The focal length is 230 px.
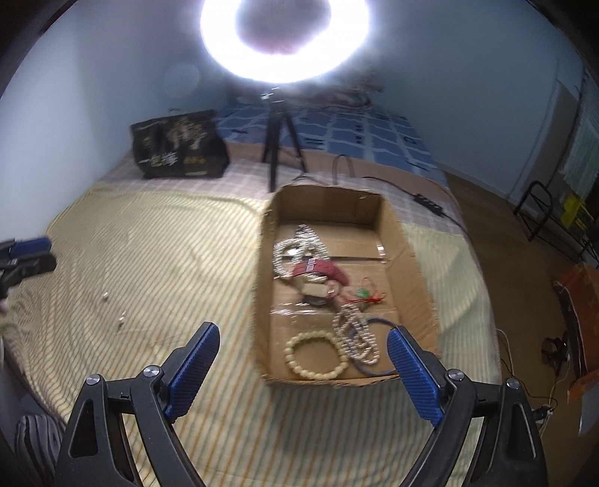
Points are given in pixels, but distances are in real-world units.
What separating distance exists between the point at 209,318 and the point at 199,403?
10.2cm

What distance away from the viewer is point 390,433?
0.18 m

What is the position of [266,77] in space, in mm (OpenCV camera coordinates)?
(-61, -321, 307)

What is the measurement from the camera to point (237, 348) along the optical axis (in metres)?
0.23

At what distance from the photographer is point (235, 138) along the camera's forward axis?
2.067ft

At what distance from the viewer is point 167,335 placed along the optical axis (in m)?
0.23

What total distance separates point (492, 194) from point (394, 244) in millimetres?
1900

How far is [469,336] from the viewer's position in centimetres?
25.1

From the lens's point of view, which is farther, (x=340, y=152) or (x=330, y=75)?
(x=330, y=75)

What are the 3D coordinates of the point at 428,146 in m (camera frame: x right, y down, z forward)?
(0.955, -0.850, 1.378)

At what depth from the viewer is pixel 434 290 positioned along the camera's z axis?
29.7 cm

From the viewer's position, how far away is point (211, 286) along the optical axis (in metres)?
0.28

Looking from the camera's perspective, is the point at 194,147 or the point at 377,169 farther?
the point at 377,169

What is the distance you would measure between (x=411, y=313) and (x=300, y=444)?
0.19 m

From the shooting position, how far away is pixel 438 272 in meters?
0.32

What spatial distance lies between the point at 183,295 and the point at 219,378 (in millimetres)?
120

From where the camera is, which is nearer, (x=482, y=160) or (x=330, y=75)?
(x=330, y=75)
